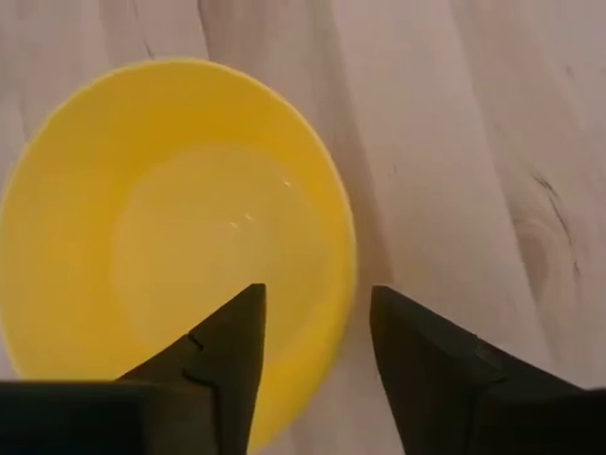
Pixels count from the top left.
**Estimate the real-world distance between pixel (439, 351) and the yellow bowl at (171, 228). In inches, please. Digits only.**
5.1

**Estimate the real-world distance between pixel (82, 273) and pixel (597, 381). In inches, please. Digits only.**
7.6

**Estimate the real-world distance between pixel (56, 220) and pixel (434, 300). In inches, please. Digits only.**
5.7

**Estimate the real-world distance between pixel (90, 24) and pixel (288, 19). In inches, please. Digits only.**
4.2

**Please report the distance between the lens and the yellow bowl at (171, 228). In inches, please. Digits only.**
6.7

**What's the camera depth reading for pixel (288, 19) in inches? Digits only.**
7.0

